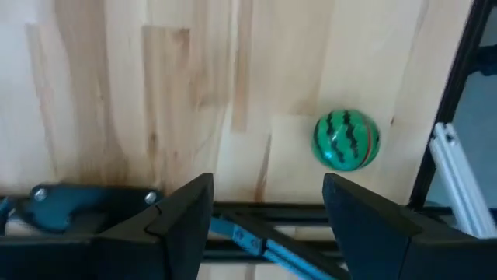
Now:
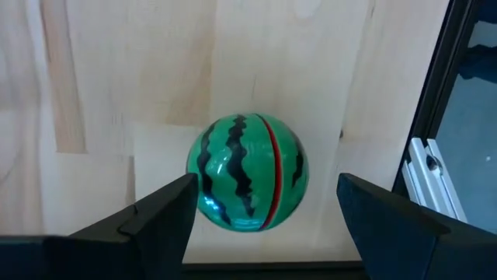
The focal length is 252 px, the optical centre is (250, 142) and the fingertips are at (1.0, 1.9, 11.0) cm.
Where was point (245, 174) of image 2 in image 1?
[354, 138]
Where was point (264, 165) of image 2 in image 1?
[363, 134]
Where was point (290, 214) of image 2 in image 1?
[374, 159]
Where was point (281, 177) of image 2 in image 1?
[371, 140]
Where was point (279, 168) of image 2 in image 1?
[370, 135]
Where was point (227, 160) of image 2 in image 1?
[346, 131]
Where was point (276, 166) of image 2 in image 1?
[369, 134]
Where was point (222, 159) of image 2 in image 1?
[343, 130]
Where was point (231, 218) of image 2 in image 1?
[345, 160]
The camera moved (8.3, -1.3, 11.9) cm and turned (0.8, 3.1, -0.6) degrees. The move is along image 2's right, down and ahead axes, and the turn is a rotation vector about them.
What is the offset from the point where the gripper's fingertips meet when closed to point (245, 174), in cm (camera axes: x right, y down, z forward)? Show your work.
In image 1: (354, 138)
Lens distortion: small
With the camera's turn undone = (354, 138) rotated by (-0.8, -3.1, 0.6) degrees = (338, 143)
Shift in x = 338 − 245 = 93 px
Pixels from centre = 338 − 250 = 88 px
Depth = (focal length × move right − pixels from centre × move ahead) ÷ shift = (252 × 8.3 − 88 × 11.9) ÷ 93 = (2091.6 − 1047.2) ÷ 93 = 1044.4 ÷ 93 = 11.2 cm
Right of the camera = (x − centre x) × depth ÷ focal length = (245 − 250) × 11.2 ÷ 252 = -0.2 cm
Down from the camera = (y − centre y) × depth ÷ focal length = (174 − 142) × 11.2 ÷ 252 = 1.4 cm
Offset = (right, down, depth) − fingertips = (-0.2, 1.4, 11.2) − (1.0, 1.9, 11.0) = (-1.2, -0.5, 0.2) cm
Would the fingertips close on that exact spot? yes
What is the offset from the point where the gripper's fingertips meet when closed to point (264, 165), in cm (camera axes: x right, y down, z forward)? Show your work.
In image 1: (363, 134)
Lens distortion: small
With the camera's turn undone = (363, 134) rotated by (-0.8, -3.1, 0.6) degrees = (347, 139)
Shift in x = 347 − 264 = 83 px
Pixels from centre = 347 − 250 = 97 px
Depth = (focal length × move right − pixels from centre × move ahead) ÷ shift = (252 × 8.3 − 97 × 11.9) ÷ 83 = (2091.6 − 1154.3) ÷ 83 = 937.3 ÷ 83 = 11.3 cm
Right of the camera = (x − centre x) × depth ÷ focal length = (264 − 250) × 11.3 ÷ 252 = 0.6 cm
Down from the camera = (y − centre y) × depth ÷ focal length = (165 − 142) × 11.3 ÷ 252 = 1.0 cm
Offset = (right, down, depth) − fingertips = (0.6, 1.0, 11.3) − (1.0, 1.9, 11.0) = (-0.4, -0.9, 0.3) cm
Would the fingertips close on that exact spot? maybe
